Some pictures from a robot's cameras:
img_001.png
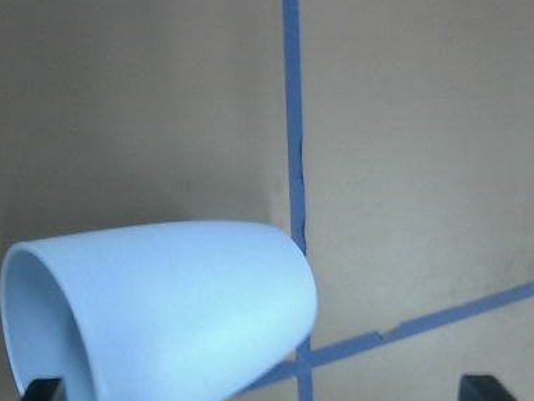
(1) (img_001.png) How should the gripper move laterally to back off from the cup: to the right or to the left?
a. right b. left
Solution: a. right
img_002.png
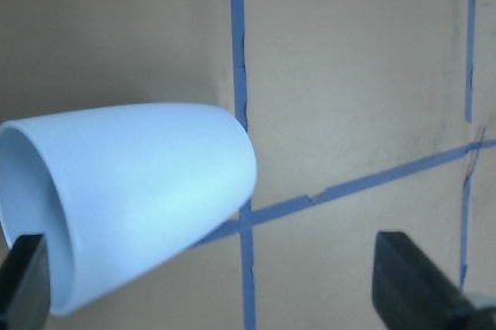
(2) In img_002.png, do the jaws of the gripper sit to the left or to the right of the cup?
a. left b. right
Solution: b. right
